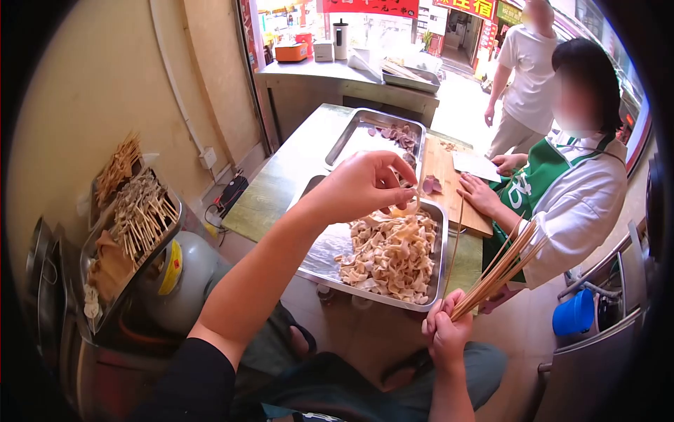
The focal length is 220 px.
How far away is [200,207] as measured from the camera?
3.151ft

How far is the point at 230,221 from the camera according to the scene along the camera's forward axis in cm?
50.0

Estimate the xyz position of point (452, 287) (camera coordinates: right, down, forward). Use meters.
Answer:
(0.256, 0.172, 0.392)

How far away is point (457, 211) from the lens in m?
0.497

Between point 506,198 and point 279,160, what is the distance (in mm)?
713

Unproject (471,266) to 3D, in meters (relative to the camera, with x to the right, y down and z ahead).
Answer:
(0.329, 0.140, 0.426)

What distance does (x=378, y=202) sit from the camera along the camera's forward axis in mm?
240

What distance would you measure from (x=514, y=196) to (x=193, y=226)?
1083mm

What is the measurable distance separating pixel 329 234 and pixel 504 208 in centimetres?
44.3

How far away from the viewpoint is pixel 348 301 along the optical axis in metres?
0.815

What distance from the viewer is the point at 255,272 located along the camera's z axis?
8.76 inches

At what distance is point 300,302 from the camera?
92.8 centimetres

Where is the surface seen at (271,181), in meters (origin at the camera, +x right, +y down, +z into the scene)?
(-0.171, -0.072, 0.574)

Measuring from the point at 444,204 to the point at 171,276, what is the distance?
69.0 centimetres

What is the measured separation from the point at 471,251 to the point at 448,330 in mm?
271

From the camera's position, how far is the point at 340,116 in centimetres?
77.1

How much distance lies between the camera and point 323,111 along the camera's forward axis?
2.641 ft

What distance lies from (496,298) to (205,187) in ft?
4.932
